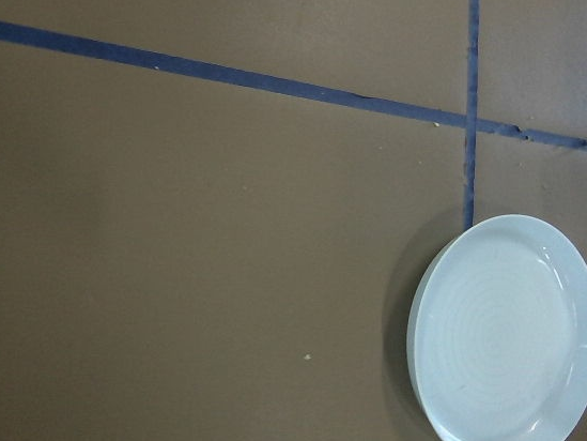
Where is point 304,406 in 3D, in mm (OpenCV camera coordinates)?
(7, 119, 320)

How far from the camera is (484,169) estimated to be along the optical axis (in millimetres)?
387

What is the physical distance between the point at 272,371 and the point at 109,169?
15.6 cm

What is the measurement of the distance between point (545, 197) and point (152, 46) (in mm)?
327

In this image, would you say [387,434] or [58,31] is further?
[387,434]

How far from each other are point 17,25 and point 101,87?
0.050m

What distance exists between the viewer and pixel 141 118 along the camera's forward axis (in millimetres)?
280

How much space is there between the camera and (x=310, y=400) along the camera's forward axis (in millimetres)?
322

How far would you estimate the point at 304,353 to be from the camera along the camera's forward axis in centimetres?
32.1

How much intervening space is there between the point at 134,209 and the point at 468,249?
0.239m

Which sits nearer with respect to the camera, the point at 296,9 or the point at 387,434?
the point at 296,9

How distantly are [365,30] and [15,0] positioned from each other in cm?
21.4

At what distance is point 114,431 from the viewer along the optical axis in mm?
272

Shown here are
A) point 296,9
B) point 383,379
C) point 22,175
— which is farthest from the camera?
point 383,379

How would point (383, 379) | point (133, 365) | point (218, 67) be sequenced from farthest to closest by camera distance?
1. point (383, 379)
2. point (218, 67)
3. point (133, 365)

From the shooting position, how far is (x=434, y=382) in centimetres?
35.9

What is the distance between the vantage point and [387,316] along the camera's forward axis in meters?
0.348

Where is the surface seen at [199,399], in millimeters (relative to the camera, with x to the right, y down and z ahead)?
(-55, 105, 292)

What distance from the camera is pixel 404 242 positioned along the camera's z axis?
354 mm

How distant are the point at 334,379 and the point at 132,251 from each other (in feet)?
0.510

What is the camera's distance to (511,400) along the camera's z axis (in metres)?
0.390

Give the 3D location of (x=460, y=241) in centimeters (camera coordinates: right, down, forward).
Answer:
(11.9, 1.5, 35.8)

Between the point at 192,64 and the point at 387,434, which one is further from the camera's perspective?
the point at 387,434
